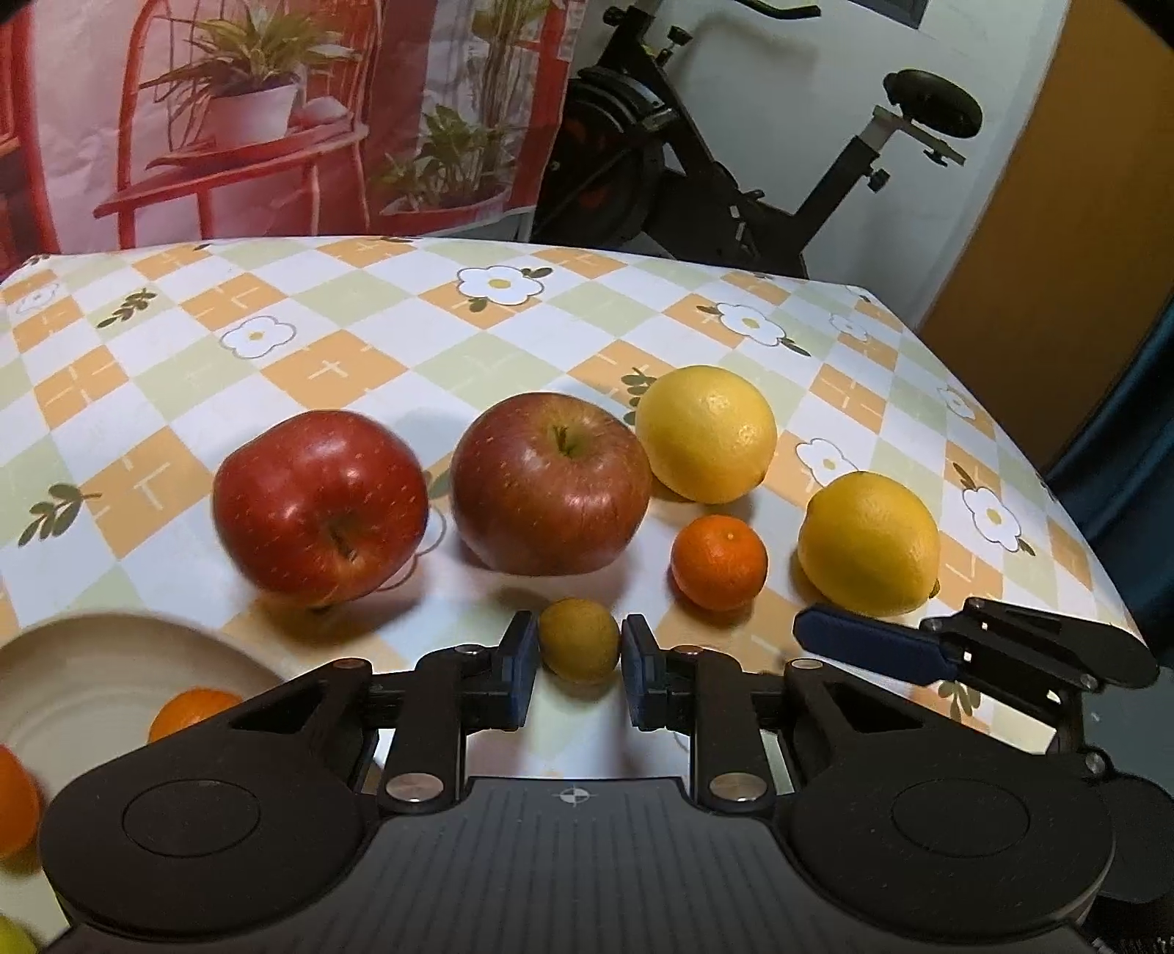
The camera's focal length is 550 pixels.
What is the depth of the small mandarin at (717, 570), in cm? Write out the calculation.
Physical span: about 3.5 cm
Opposite edges: (714, 611), (723, 515)
Span in the image = sqrt((723 - 714)^2 + (611 - 515)^2) = 96 px
Distance = focal length * physical span / span in the image = 550 * 3.5 / 96 = 20.1 cm
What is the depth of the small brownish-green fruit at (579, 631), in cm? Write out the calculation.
Physical span: about 2.5 cm
Opposite edges: (579, 598), (579, 683)
Span in the image = 683 - 598 = 85 px
Distance = focal length * physical span / span in the image = 550 * 2.5 / 85 = 16.2 cm
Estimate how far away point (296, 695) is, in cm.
8.0
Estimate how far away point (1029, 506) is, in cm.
31.2
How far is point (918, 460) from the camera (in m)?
0.31
